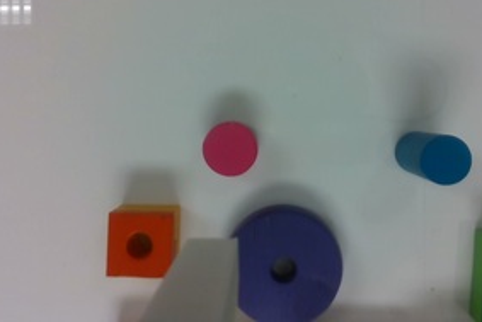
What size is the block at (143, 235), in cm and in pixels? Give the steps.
Physical span ≈ 4.5 cm
Edges: (143, 205), (143, 276)
Span in pixels = 276 − 205 = 71 px
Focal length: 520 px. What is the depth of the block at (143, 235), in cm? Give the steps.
Depth = focal length × physical span / span in pixels = 520 × 4.5 / 71 = 33.0 cm
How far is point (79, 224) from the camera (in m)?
0.358
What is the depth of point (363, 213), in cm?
35.8
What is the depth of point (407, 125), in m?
0.357
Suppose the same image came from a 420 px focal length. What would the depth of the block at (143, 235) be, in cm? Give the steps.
Depth = focal length × physical span / span in pixels = 420 × 4.5 / 71 = 26.6 cm
